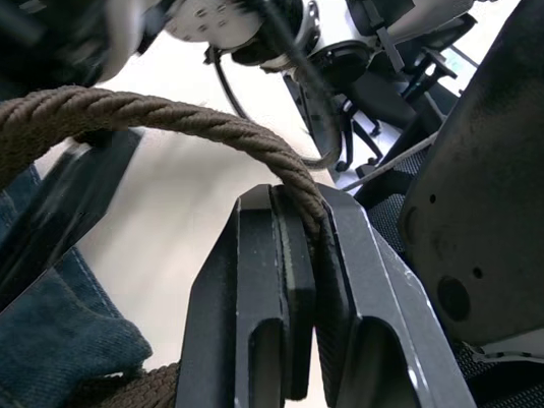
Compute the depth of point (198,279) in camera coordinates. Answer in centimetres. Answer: around 6 centimetres
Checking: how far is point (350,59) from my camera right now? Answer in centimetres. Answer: around 31 centimetres
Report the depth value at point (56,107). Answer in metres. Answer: around 0.07 metres
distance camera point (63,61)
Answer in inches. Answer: around 5 inches
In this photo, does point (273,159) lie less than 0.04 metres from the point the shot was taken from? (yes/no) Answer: no
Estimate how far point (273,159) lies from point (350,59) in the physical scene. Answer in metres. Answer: around 0.27 metres
